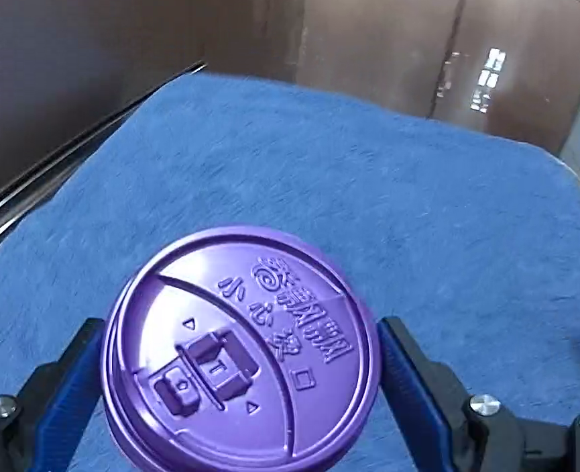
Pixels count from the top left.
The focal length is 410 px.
Question: Okay, point column 572, row 344 versus point column 50, row 57: which one's closer to the camera?
(A) point column 50, row 57
(B) point column 572, row 344
Answer: (B) point column 572, row 344

Question: Point column 462, row 152 to point column 50, row 57, how far?
(A) 28.0 cm
(B) 49.3 cm
(C) 86.8 cm
Answer: (B) 49.3 cm

Question: Need depth of point column 318, row 120 from the camera.
(A) 72.3 cm
(B) 110.7 cm
(C) 47.2 cm
Answer: (C) 47.2 cm

Question: how far away is point column 462, row 152 from the camera in this shot
(A) 47.4 cm
(B) 98.0 cm
Answer: (A) 47.4 cm

